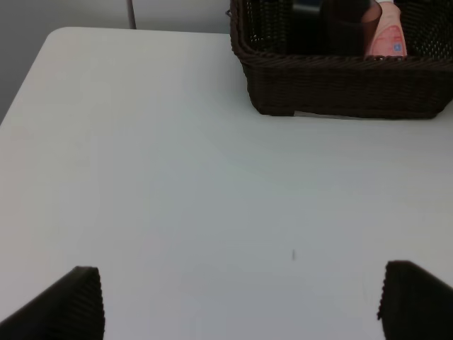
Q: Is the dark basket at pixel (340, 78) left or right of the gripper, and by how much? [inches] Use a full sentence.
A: The left/right displacement of the dark basket at pixel (340, 78) relative to the tool tip is 4.7 inches right.
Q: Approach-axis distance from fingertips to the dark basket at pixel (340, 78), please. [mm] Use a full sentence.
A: In the pointing direction, the distance still to close between the jaws and the dark basket at pixel (340, 78) is 376 millimetres.
